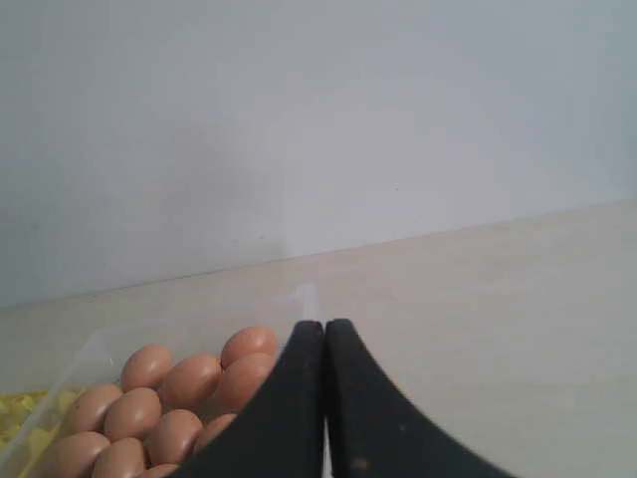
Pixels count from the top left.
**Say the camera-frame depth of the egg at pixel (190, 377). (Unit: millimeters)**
441

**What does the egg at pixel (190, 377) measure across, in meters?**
0.040

